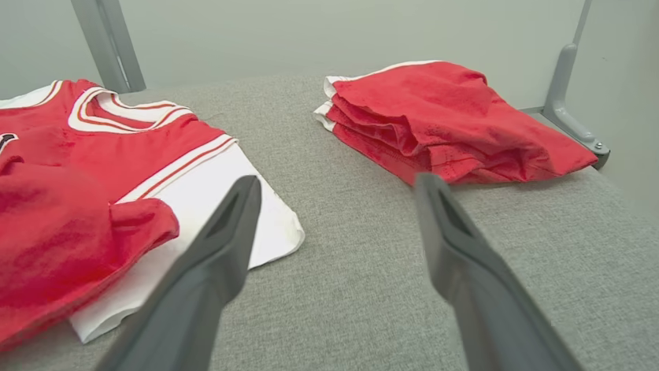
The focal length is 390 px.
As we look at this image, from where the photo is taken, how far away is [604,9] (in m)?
2.34

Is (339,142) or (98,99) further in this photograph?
(98,99)

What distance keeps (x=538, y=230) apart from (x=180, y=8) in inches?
26.74

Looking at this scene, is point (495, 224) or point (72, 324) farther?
point (495, 224)

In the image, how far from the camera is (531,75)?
91.7cm

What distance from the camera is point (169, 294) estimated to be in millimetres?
71

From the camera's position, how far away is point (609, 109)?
1460 mm

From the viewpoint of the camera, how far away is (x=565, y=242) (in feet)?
0.83

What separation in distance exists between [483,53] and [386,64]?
22.8cm

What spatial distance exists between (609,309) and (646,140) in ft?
4.71

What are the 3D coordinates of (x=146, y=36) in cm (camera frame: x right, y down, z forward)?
(-33.9, -27.6, 69.6)

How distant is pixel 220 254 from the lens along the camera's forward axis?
81 millimetres

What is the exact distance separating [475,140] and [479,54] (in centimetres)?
68.9

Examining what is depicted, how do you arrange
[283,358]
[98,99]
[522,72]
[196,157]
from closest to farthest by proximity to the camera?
[283,358], [196,157], [98,99], [522,72]

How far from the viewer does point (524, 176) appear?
0.28m

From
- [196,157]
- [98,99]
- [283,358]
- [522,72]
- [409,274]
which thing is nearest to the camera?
[283,358]

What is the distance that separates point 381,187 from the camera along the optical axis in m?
0.29

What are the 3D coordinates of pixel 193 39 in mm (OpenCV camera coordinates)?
(-257, -276, 715)

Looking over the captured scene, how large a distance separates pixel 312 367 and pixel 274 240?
0.254ft

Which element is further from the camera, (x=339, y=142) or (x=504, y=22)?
(x=504, y=22)

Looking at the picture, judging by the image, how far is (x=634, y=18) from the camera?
2191 mm

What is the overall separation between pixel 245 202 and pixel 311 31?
72.2cm

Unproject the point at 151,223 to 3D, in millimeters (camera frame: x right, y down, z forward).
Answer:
(-100, 21, 219)
